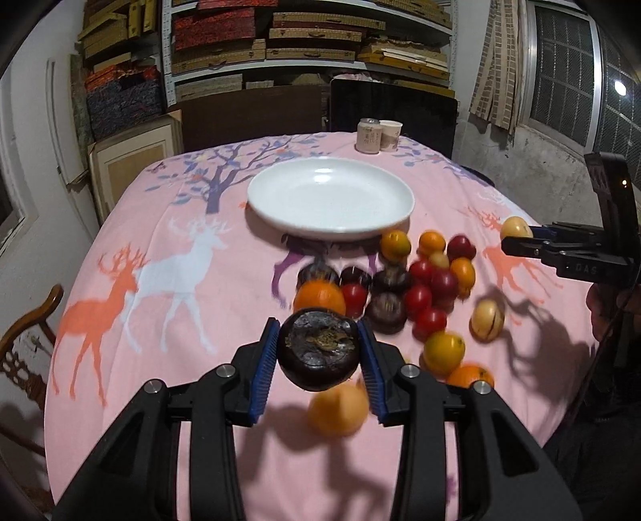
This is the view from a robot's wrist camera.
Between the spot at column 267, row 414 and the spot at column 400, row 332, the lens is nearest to the spot at column 267, row 414.
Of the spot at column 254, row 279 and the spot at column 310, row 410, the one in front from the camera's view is the spot at column 310, row 410.
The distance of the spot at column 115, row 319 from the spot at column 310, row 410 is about twenty-three centimetres.
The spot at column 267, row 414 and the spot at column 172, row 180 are fifty-two centimetres apart.
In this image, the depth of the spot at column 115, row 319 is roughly twenty-one centimetres.
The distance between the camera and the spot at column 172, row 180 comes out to forty-seven centimetres.
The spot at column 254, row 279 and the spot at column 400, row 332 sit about sixteen centimetres from each other.
